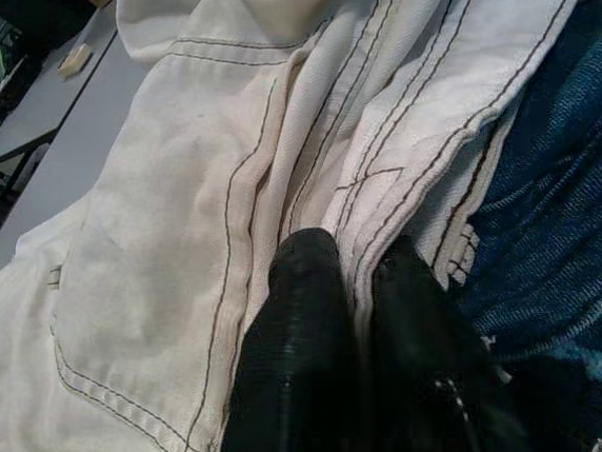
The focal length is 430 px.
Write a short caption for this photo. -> Black gripper pinching a cream garment with dark stitching
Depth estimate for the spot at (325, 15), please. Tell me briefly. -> Maybe 14.2 centimeters.
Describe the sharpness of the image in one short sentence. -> The image is slightly soft and grainy, though the seams are still clear.
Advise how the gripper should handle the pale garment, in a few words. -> Pinch the fabric firmly, lift slowly
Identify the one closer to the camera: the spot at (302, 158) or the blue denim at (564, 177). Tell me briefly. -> The blue denim at (564, 177), I think.
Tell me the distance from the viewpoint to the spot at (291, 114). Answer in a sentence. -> The spot at (291, 114) sits about 12.9 centimeters away.
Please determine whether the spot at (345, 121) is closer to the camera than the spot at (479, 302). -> no
